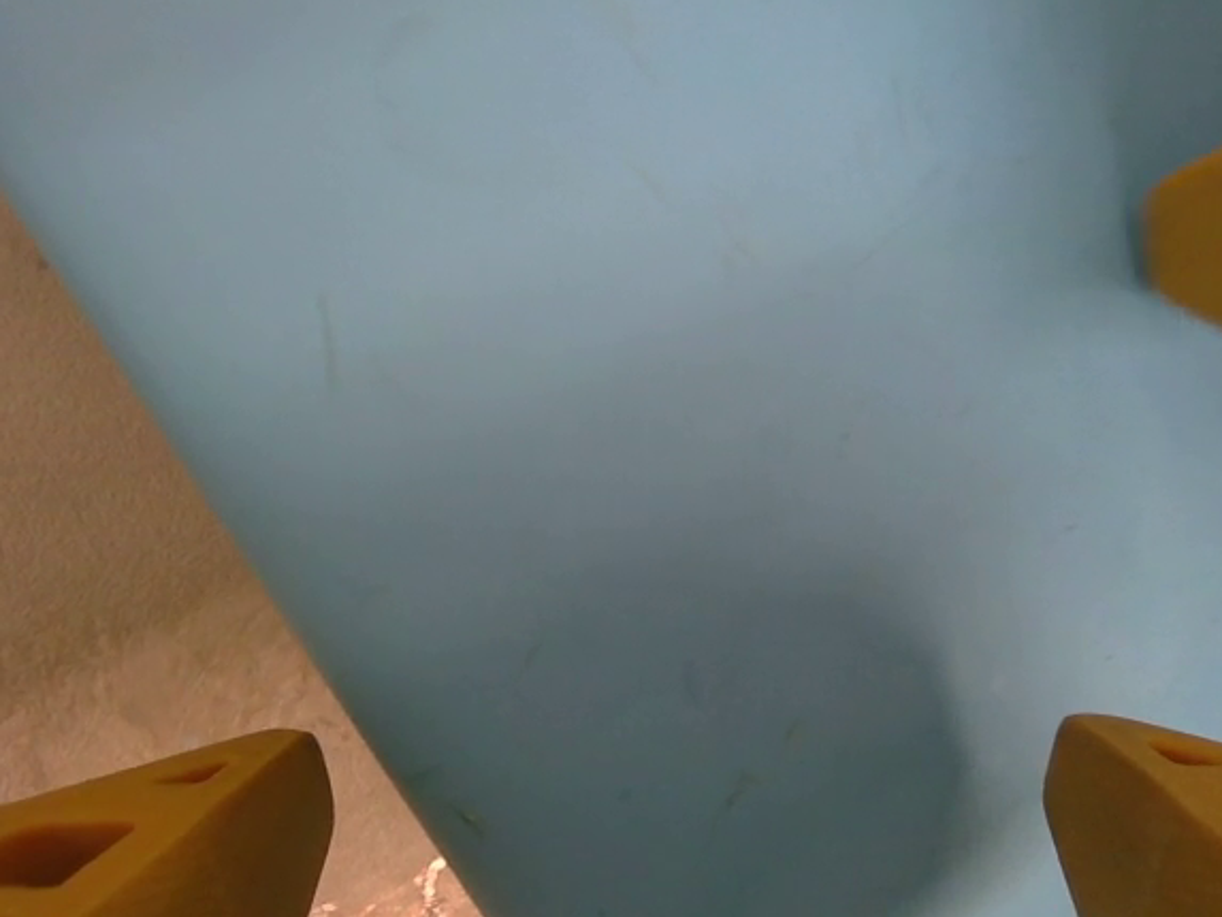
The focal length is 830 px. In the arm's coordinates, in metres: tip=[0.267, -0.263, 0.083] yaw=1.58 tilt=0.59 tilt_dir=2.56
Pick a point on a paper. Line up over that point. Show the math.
Paper: pixel (683, 376)
Spot straight below the gripper: (681, 758)
Offset right in the image ~ -0.003 m
Offset up in the image ~ 0.043 m
Image right, in the arm's axes = (cos(yaw), sin(yaw)) = (cos(1.58), sin(1.58)) = (-0.009, 1.000)
Image up, in the arm's axes = (-sin(yaw), cos(yaw)) = (-1.000, -0.009)
Move = offset right * image right + offset up * image up = -0.003 * (-0.009, 1.000) + 0.043 * (-1.000, -0.009) = (-0.043, -0.003) m
New position = tip + move = (0.267, -0.263) + (-0.043, -0.003) = (0.224, -0.266) m
Distance to move = sqrt((-0.043)**2 + (-0.003)**2) = 0.043 m
Lined up to begin with (within 0.02 m)? 0.043 >= 0.02, so no
